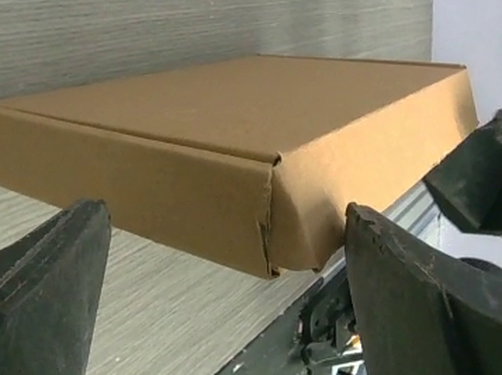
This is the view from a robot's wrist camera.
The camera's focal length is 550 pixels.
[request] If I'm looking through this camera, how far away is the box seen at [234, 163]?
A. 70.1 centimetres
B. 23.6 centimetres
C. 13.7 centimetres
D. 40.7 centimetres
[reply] C
